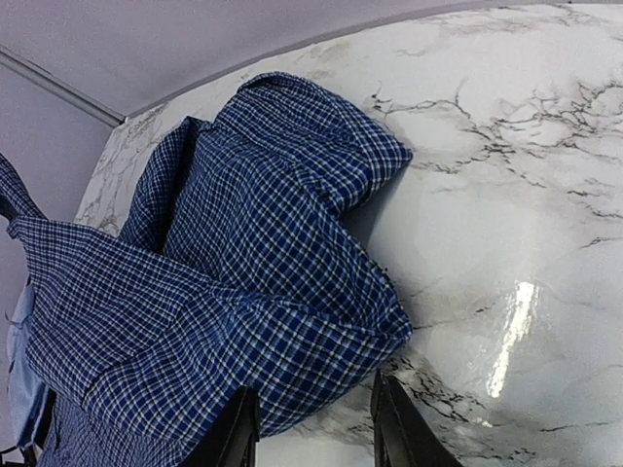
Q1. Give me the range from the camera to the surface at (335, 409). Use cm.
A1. 13.4 centimetres

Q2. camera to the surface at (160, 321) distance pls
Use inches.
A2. 6.7 inches

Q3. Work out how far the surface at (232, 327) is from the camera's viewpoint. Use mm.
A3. 136 millimetres

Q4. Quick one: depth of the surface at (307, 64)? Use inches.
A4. 9.6 inches

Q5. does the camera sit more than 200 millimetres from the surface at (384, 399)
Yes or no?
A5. No

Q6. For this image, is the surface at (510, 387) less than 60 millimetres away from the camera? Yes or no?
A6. No

